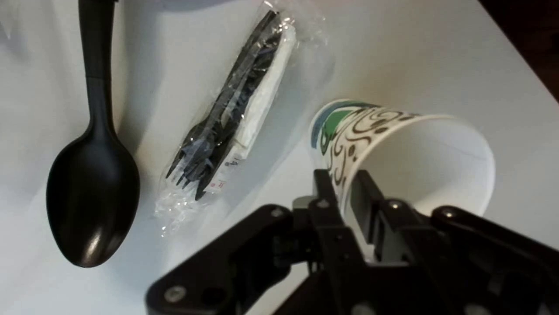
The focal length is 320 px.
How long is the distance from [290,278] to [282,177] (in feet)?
0.356

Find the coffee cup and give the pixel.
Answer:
(430, 162)

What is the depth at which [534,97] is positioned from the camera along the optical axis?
0.277 metres

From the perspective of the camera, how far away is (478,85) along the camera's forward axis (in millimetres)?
268

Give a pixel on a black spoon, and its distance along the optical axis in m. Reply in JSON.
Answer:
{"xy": [94, 192], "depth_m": 0.236}

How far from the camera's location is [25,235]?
268 mm

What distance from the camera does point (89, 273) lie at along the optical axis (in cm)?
28.8

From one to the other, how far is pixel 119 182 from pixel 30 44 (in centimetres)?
11.1

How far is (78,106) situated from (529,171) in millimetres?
393

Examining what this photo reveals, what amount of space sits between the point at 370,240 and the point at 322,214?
37mm

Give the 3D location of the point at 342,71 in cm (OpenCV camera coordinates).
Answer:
(4.8, -6.9, 25.2)

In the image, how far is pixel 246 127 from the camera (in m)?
0.237

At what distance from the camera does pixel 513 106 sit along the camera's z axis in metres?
0.278

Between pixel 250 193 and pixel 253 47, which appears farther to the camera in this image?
pixel 250 193

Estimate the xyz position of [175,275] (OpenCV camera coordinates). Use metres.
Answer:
(-0.030, 0.032, 0.089)

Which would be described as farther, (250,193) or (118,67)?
(250,193)

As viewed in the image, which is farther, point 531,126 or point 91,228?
point 531,126

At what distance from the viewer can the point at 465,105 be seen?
0.273 meters

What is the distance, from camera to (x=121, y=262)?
28.9cm
